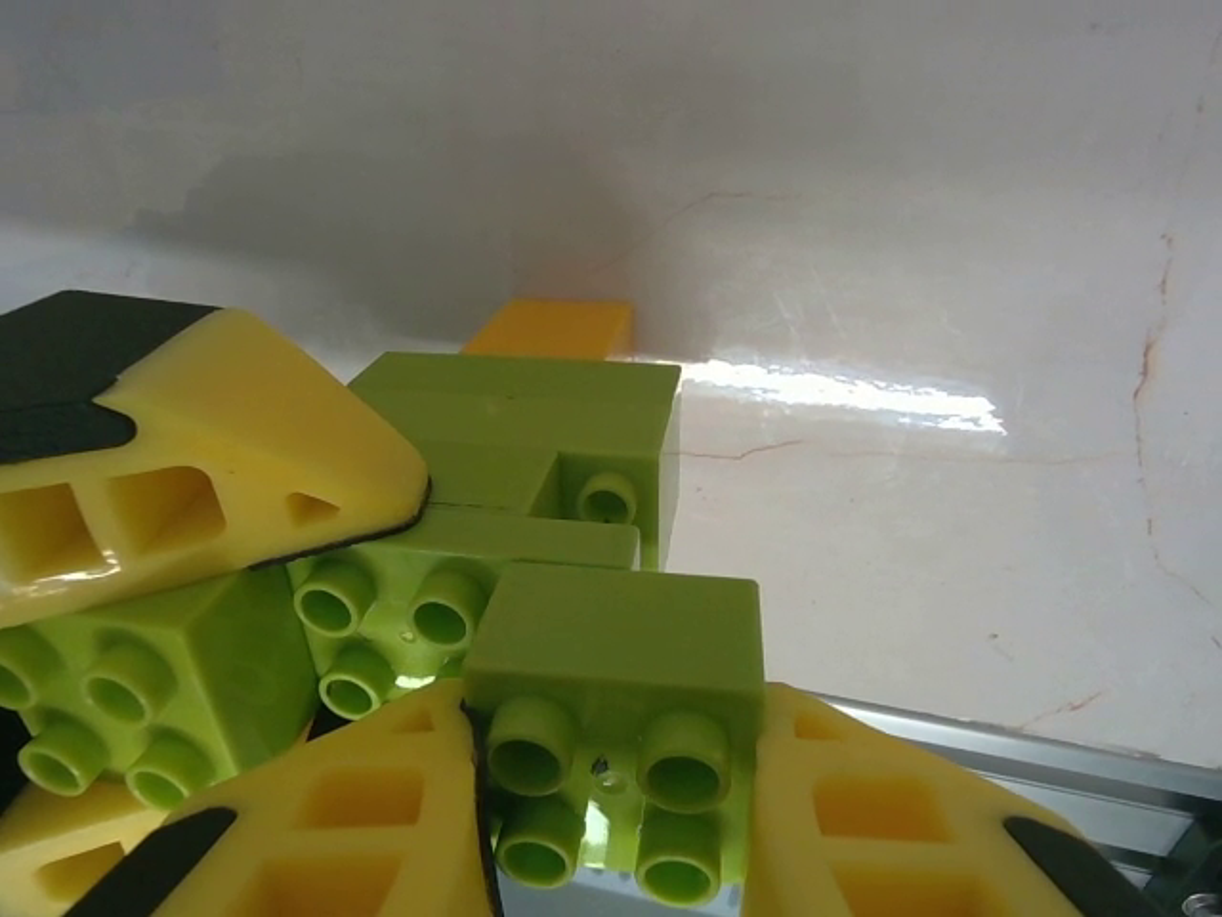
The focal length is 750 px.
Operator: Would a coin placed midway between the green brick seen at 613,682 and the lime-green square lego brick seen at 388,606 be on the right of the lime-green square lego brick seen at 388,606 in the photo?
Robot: Yes.
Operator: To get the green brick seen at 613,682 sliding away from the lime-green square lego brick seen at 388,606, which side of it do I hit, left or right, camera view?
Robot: Left.
